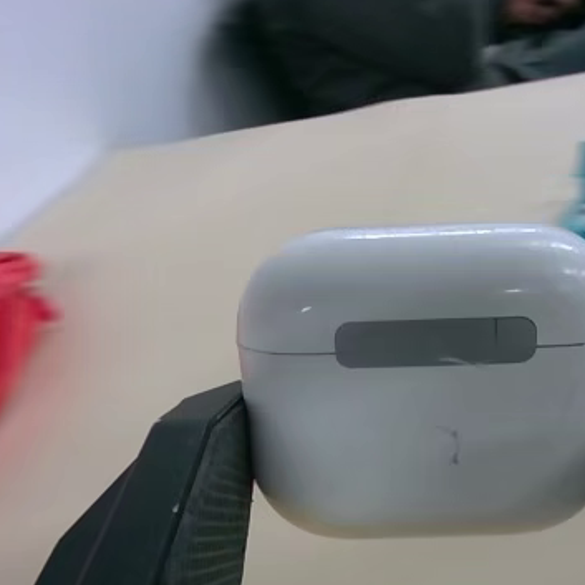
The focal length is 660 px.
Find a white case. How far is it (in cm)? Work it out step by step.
Position in the image: (406, 416)
Endpoints: (428, 228), (438, 532)
Apparent span = √((438 − 428)² + (532 − 228)²) = 304 px
True span ≈ 4.3 cm
Depth = focal length × true span / apparent span = 660 × 4.3 / 304 = 9.3 cm
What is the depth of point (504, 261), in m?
0.083
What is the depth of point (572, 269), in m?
0.082
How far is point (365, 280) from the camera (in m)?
0.085
